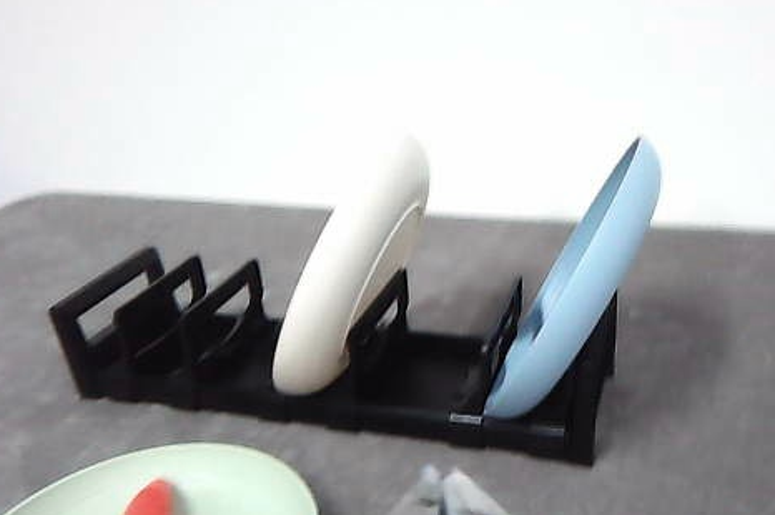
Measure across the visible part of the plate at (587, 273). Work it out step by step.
Physical size: about 17.9 cm
Edge pixels: (503, 417), (656, 154)
Size in pixels = sqrt((656 - 503)^2 + (417 - 154)^2) = 304 px
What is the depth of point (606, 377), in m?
0.556
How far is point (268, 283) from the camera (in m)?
0.736
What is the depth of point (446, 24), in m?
0.755
